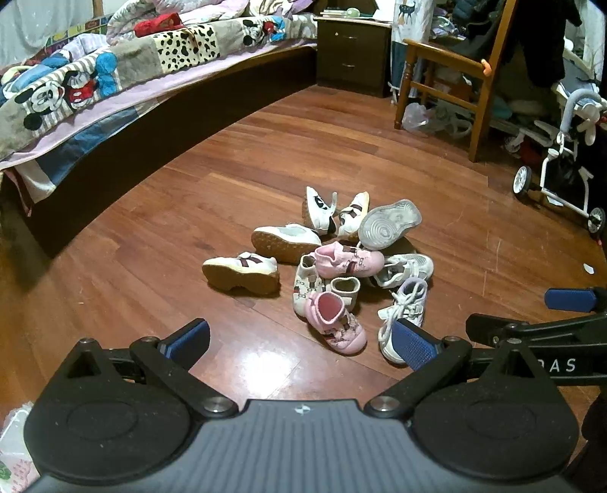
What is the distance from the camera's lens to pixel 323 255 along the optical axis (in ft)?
1.805

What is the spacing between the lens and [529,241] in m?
0.706

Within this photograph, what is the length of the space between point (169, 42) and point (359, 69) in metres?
1.116

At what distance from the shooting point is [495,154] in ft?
3.585

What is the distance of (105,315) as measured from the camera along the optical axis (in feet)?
1.787

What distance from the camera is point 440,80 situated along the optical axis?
45.99 inches

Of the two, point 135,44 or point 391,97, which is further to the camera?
point 391,97

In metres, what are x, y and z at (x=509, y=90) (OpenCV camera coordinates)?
(1.160, -0.902, 1.063)

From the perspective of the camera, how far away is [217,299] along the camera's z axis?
0.586m

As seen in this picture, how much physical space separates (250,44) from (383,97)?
0.856 m

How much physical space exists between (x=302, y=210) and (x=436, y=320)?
0.451 metres

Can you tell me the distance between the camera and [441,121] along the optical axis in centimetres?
119.3

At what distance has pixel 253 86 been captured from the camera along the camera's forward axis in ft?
3.987

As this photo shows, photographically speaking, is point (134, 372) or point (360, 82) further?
point (360, 82)

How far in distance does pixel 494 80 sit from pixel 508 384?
121.0 cm

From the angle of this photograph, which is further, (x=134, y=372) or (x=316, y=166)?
(x=316, y=166)

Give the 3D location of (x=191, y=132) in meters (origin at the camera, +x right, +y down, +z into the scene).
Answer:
(-0.449, -0.491, 1.026)

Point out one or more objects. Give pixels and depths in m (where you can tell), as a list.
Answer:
- patchwork quilt (114, 68): 0.636 m
- wooden chair (455, 76): 1.115 m
- wooden floor (235, 178): 0.891 m
- dark nightstand (353, 57): 1.390 m
- stroller (562, 163)
